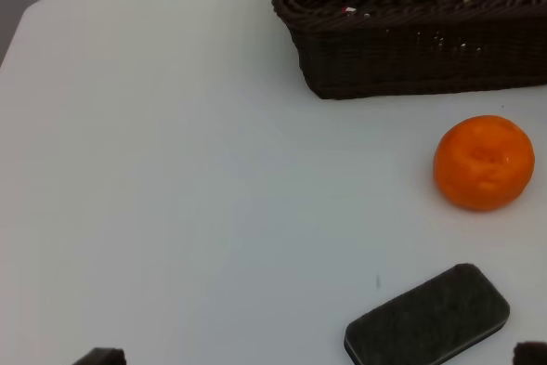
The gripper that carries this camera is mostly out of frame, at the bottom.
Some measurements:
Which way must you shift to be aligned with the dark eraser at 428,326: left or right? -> Right
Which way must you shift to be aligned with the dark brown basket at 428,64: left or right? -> Right
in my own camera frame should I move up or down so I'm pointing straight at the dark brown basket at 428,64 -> Up
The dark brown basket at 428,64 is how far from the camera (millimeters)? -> About 488 mm
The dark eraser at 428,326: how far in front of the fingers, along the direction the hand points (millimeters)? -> About 219 mm
